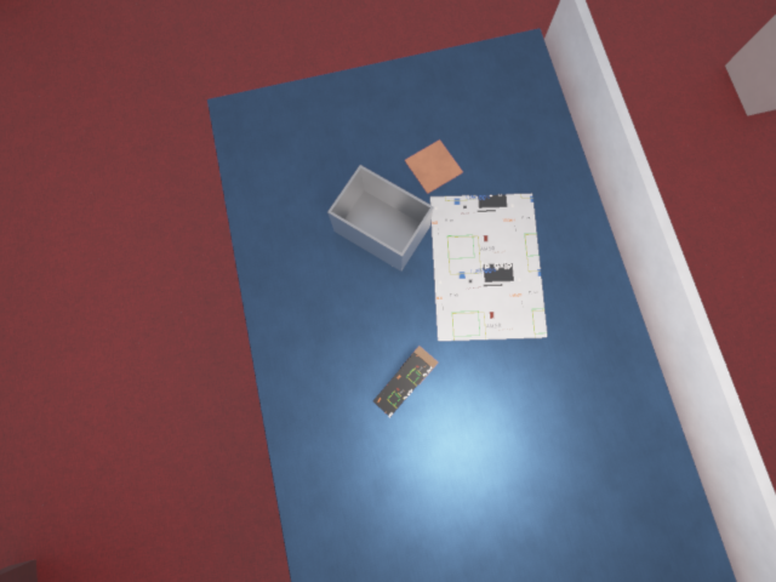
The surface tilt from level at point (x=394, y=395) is 10 deg.
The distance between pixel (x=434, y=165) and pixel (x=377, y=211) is 6 inches.
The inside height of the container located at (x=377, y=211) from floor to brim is 4 inches.
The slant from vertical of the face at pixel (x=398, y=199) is 0 deg.
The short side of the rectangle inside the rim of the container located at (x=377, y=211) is 4 inches.
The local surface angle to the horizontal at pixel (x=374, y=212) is 0 deg.
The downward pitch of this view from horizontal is 77 deg.
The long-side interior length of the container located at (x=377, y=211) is 6 inches.
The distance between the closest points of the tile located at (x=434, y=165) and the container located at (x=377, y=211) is 2 inches.
